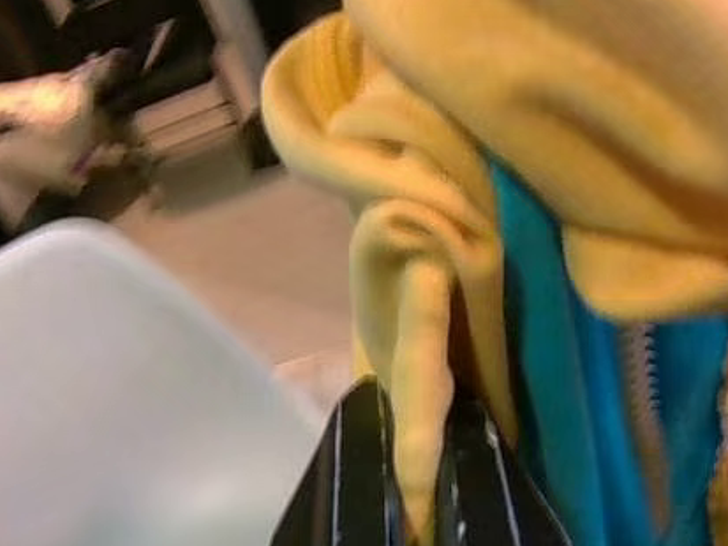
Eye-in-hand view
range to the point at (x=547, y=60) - 82 millimeters
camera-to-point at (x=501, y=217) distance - 90 millimeters
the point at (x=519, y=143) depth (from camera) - 86 millimeters
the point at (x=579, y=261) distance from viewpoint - 91 millimeters
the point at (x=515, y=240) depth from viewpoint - 91 millimeters
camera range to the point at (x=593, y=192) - 85 millimeters
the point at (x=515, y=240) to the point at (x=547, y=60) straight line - 22 millimeters
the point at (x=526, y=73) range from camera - 84 millimeters
